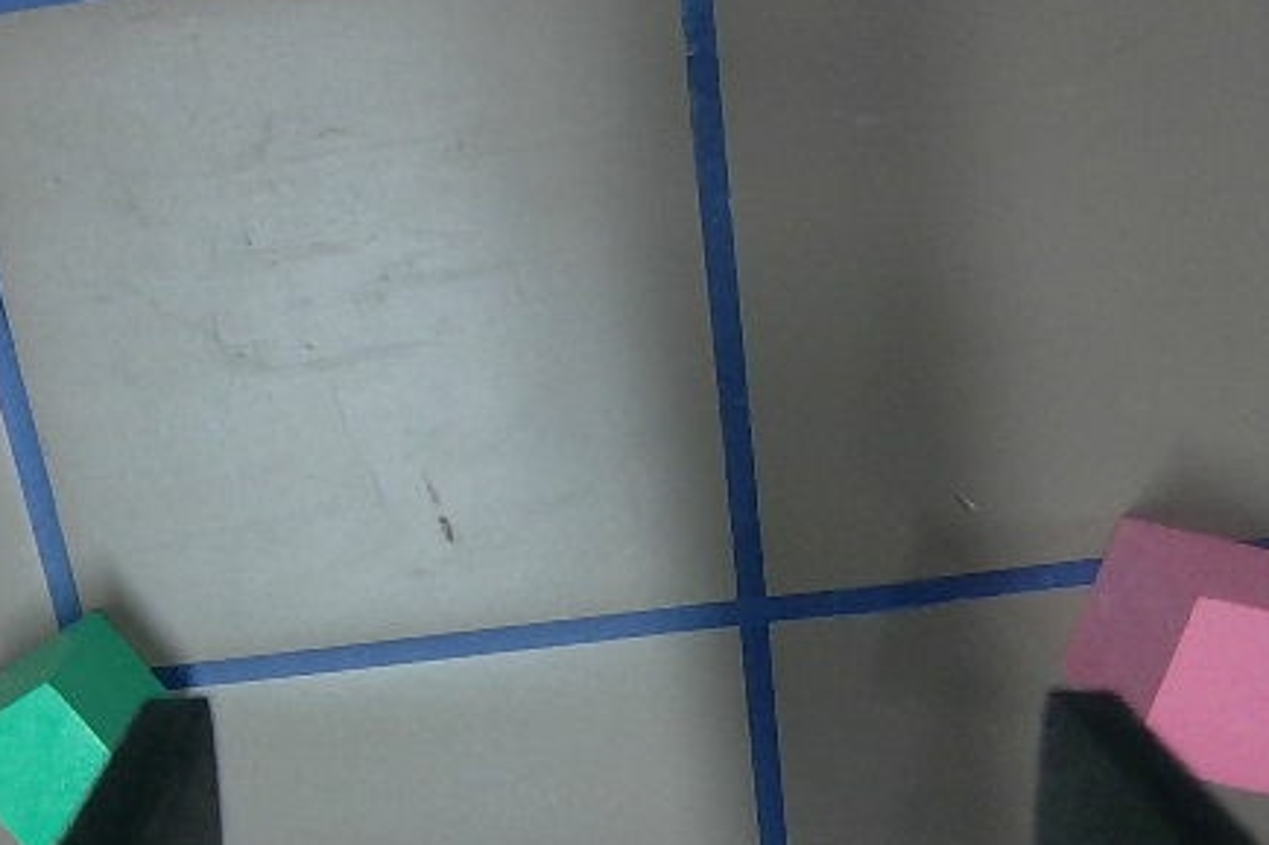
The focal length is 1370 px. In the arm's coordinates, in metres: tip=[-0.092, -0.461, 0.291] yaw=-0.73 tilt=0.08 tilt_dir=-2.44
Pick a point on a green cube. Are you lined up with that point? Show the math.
Green cube: pixel (42, 729)
Going straight down, the gripper lands at: (592, 250)
Gap right in the picture ≈ -0.178 m
Gap up in the picture ≈ -0.143 m
Picture right, in the arm's axes = (cos(yaw), sin(yaw)) = (cos(-0.73), sin(-0.73)) = (0.745, -0.667)
Picture up, in the arm's axes = (-sin(yaw), cos(yaw)) = (0.667, 0.745)
Move = gap right × picture right + gap up × picture up = -0.178 × (0.745, -0.667) + (-0.143) × (0.667, 0.745) = (-0.228, 0.012) m
New position = tip + move = (-0.092, -0.461) + (-0.228, 0.012) = (-0.320, -0.449) m
Length of the move = √((-0.228)² + 0.012²) = 0.228 m
Lined up (within 0.02 m)? 0.228 ≥ 0.02, so no
